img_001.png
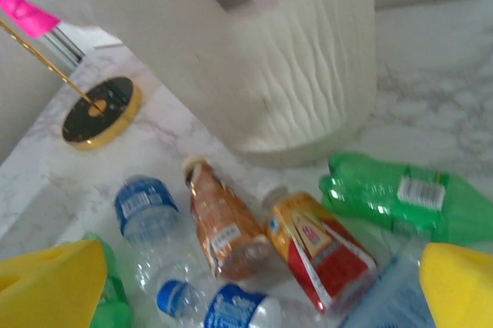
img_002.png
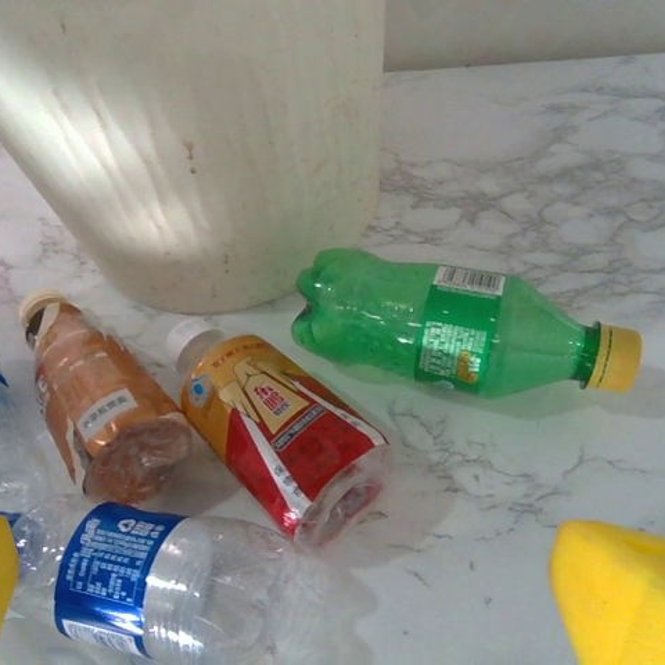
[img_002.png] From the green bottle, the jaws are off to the left as seen in the photo.
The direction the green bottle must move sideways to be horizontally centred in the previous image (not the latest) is left.
